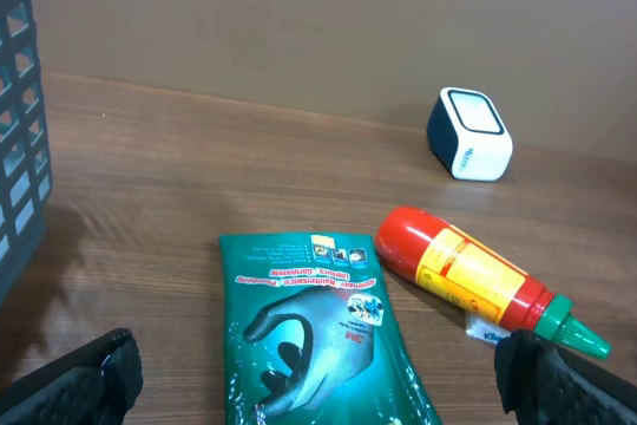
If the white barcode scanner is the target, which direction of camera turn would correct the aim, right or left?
right
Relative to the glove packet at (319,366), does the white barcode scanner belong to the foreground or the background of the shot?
the background
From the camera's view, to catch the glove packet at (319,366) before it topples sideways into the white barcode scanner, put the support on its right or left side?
right
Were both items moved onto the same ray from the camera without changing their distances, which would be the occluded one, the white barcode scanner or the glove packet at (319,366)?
the white barcode scanner
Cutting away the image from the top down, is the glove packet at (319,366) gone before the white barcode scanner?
no
